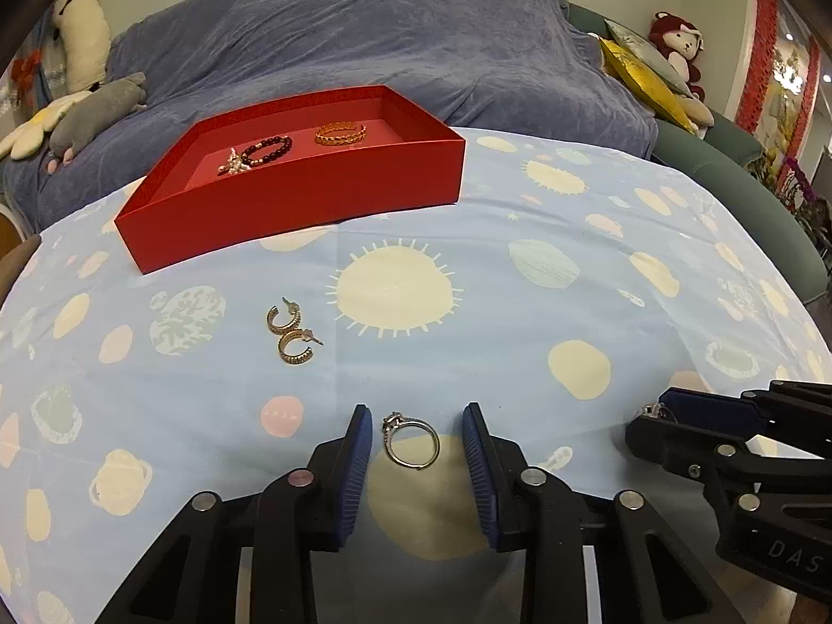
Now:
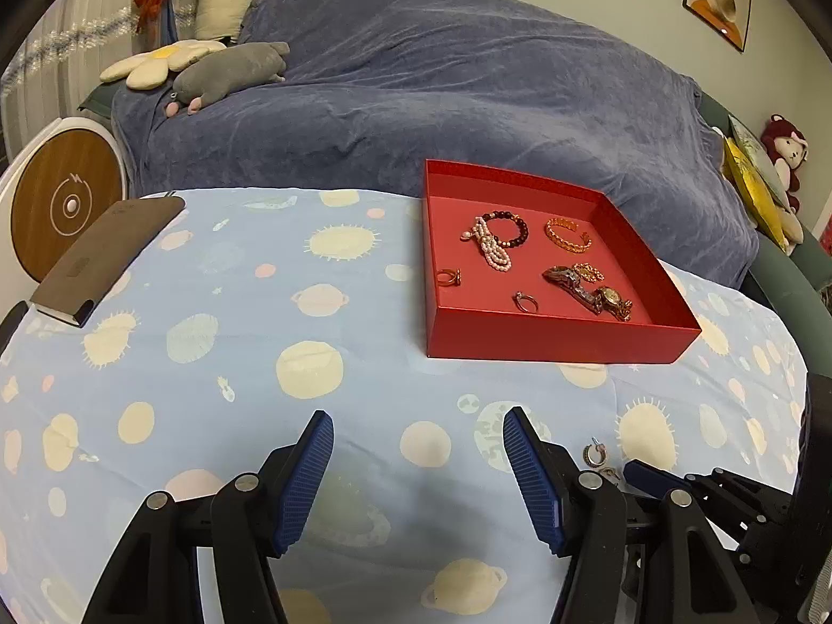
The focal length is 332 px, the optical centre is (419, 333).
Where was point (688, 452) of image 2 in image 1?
[489, 296]
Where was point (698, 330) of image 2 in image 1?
[456, 141]
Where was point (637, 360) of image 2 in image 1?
[388, 207]
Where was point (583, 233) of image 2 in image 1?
[361, 127]
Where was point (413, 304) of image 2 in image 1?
hidden
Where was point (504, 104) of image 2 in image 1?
[344, 61]
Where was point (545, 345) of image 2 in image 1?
[226, 219]
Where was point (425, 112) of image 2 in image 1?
[256, 90]
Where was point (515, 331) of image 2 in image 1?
[184, 215]
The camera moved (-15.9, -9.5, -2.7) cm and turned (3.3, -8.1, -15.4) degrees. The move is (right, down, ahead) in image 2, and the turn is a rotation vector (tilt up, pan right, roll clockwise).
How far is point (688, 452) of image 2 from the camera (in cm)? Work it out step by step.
In image 1: (489, 296)
Lens distortion: too large to triangulate
Depth ≈ 19.3 cm
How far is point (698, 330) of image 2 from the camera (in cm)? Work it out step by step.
In image 1: (456, 141)
Lens distortion: too large to triangulate
Depth ≈ 21.0 cm
